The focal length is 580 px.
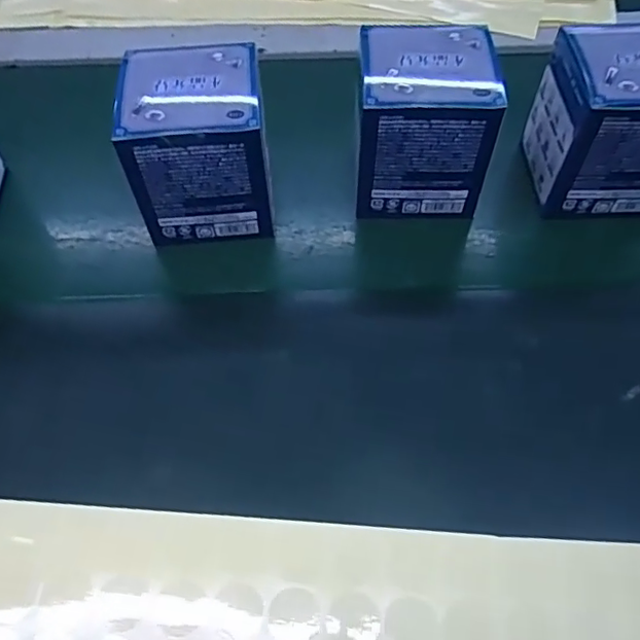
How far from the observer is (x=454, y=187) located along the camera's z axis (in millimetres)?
376

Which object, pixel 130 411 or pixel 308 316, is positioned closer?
pixel 130 411

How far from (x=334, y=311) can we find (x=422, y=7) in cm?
32.5

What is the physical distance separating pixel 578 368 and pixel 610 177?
127 mm

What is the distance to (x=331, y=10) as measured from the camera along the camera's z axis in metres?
0.53

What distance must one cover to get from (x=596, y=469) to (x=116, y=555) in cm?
39.8

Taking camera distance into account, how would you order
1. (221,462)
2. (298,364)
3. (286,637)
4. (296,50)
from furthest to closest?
1. (296,50)
2. (298,364)
3. (221,462)
4. (286,637)

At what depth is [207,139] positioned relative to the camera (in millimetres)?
322

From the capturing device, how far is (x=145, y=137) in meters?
0.32

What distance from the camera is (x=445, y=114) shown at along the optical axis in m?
0.33

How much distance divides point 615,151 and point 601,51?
59 millimetres

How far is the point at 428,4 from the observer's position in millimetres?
531

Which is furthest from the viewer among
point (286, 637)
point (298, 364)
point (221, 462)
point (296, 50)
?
point (296, 50)

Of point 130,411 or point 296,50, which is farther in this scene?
point 296,50

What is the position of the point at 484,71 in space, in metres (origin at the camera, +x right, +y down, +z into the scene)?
(0.095, -0.144, 0.338)

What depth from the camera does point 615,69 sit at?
33.8 cm

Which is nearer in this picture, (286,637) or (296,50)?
(286,637)

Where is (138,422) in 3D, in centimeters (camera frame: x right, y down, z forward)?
(-10.2, 5.7, 32.8)

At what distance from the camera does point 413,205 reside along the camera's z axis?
39.2 centimetres

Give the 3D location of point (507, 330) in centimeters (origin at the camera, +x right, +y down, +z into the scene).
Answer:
(11.5, 0.7, 35.7)

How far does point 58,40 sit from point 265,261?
322mm

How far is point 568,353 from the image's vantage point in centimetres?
34.6

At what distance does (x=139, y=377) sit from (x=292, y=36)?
33.6 cm
